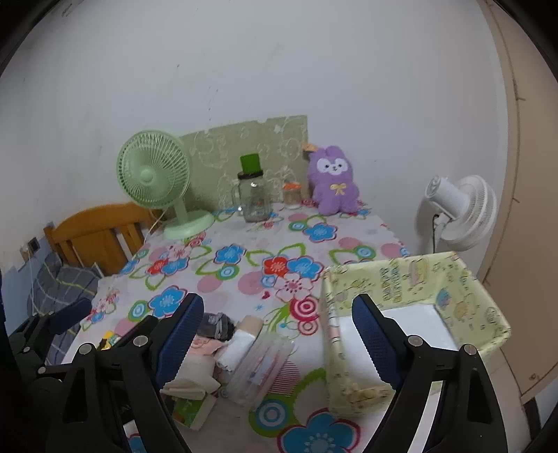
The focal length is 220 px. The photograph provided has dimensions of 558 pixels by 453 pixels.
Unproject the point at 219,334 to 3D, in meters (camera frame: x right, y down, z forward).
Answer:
(-0.078, 0.128, 0.261)

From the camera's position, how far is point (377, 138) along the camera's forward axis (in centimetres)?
60.8

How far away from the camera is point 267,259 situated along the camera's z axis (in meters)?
0.444

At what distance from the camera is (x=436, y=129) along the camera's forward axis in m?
0.565

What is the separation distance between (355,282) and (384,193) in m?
0.590

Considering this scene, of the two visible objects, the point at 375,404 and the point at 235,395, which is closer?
the point at 375,404

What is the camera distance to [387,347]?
0.071 meters

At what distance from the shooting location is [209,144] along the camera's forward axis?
0.625 meters

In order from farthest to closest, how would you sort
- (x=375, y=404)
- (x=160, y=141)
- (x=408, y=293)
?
(x=160, y=141) → (x=408, y=293) → (x=375, y=404)

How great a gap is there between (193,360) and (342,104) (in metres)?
0.733

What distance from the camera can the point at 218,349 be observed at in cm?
24.9

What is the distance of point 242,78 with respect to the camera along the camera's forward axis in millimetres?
518

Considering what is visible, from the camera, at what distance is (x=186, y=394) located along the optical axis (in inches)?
6.67

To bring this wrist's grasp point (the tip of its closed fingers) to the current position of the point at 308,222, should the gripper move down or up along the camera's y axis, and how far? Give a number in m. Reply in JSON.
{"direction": "up", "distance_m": 0.081}

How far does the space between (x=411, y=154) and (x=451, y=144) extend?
22.4 cm

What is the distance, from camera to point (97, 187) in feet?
2.166

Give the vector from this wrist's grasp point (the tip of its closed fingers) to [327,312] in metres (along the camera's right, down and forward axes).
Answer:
(0.046, 0.033, 0.063)

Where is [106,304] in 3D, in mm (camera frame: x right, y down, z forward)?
(-387, 147, 357)

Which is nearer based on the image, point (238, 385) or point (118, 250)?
point (238, 385)

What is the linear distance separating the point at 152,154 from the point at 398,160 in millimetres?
764

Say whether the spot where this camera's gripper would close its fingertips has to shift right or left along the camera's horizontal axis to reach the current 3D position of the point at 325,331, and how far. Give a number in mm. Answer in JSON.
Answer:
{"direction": "right", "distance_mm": 54}

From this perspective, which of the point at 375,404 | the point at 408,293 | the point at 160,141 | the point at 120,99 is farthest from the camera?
the point at 120,99

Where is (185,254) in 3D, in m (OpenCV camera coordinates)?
(-0.228, 0.039, 0.502)

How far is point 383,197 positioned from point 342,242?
0.387 meters

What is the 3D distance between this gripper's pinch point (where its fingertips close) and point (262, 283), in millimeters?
259

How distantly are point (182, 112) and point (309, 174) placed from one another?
46.3 cm

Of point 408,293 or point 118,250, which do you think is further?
point 118,250
